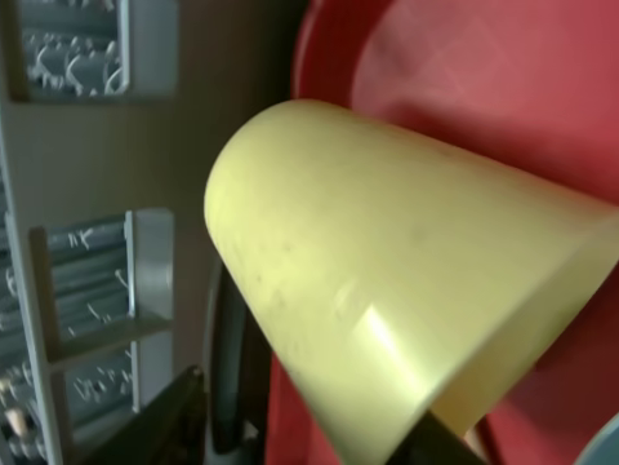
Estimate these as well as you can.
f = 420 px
The distance between the lens and the surface at (178, 87) is 125 millimeters.
Measured from the camera, the surface at (303, 200) is 87 millimeters away.
Of the surface at (571, 156) and the surface at (155, 433), the camera is farther from the surface at (571, 156).
The estimated depth of the surface at (491, 189) from the camera is 72 millimeters.
Checking the surface at (473, 407) against the surface at (488, 224), the one with less depth is the surface at (488, 224).
